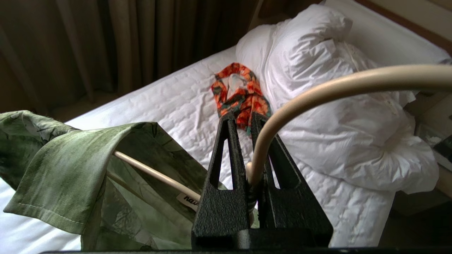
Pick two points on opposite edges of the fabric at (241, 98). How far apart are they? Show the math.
True size ≈ 22.5 cm
Endpoints: (217, 110), (260, 90)
Size in pixels = √((260 − 217)² + (110 − 90)²) = 47 px
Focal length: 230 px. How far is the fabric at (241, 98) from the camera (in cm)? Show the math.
Distance from the camera = focal length × true size ÷ size in pixels = 230 × 22.5 ÷ 47 = 110.1 cm
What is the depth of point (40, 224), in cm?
64.6
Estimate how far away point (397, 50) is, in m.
1.140
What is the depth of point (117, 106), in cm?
96.6
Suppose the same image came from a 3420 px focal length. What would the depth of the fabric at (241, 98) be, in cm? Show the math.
Distance from the camera = focal length × true size ÷ size in pixels = 3420 × 22.5 ÷ 47 = 1637.2 cm
